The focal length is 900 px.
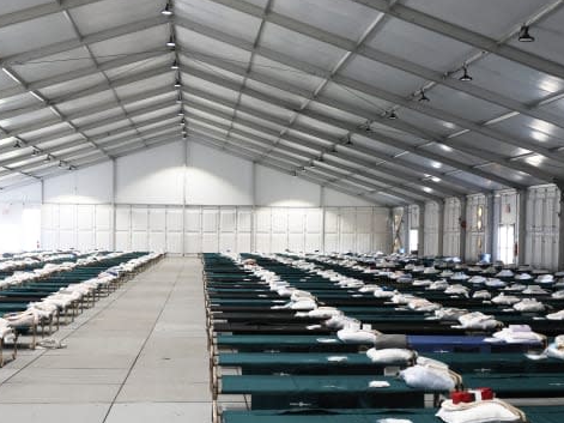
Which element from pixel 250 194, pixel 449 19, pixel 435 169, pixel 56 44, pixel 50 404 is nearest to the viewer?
pixel 50 404

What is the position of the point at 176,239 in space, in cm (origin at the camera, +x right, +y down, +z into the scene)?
(-651, 177, 5758)

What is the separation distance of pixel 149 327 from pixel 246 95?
19.4 m

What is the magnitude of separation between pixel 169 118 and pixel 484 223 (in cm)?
1691

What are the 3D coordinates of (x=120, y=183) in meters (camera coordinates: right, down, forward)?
(-9.79, -1.65, 56.80)

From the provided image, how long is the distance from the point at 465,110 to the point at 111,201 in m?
34.8

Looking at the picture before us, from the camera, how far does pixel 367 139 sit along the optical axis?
38.4 meters

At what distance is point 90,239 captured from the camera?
5727cm

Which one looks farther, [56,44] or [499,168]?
[499,168]

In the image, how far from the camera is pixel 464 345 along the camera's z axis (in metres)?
12.5

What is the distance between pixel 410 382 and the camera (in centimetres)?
843

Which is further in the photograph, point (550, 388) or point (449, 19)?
point (449, 19)

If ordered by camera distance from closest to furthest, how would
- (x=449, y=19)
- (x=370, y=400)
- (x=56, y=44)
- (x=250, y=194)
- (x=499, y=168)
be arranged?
(x=370, y=400) < (x=449, y=19) < (x=56, y=44) < (x=499, y=168) < (x=250, y=194)

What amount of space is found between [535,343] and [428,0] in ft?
27.2

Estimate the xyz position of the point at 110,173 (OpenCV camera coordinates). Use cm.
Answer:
(-1036, -231, 5682)

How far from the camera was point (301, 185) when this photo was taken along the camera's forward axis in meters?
57.3

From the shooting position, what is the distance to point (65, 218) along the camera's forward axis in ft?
187

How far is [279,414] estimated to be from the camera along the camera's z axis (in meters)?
7.45

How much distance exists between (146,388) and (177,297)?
49.9ft

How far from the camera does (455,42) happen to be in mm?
19781

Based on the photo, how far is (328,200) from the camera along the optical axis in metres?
57.5

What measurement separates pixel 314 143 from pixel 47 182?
20943 mm

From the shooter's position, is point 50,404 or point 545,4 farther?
point 545,4
